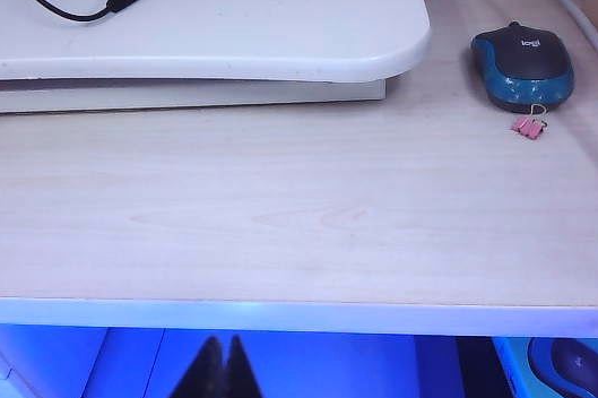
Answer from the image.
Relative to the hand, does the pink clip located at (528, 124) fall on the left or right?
Right
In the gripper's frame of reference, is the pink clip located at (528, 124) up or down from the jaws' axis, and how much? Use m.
Down by 0.082 meters
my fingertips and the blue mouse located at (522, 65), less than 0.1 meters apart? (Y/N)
N
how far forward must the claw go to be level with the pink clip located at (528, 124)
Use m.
Around 0.230 meters
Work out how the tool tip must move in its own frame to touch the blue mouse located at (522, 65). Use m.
Right by 0.166 meters, then down by 0.053 meters, then forward by 0.258 meters
